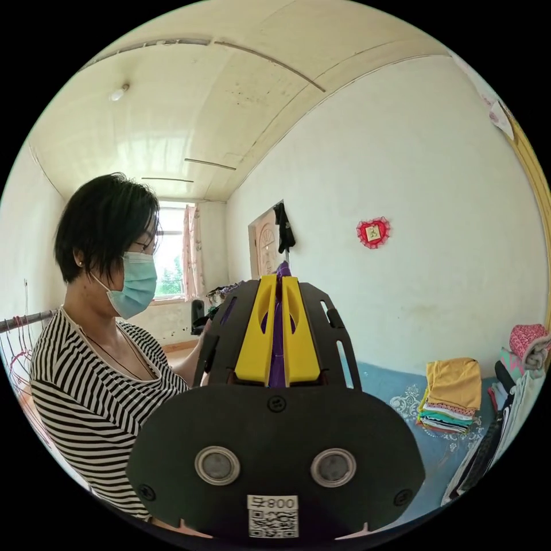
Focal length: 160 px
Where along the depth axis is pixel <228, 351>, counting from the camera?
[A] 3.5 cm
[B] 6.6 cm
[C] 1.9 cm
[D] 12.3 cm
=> [B]
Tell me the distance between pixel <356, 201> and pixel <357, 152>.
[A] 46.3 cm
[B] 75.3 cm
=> [A]
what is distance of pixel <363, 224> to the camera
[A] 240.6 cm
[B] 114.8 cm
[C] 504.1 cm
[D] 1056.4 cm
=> [B]
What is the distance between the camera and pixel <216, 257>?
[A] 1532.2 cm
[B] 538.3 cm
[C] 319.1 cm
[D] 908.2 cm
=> [C]
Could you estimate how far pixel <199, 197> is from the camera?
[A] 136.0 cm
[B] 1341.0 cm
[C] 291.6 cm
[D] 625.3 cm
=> [C]
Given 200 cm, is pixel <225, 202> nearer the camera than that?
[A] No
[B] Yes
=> [A]
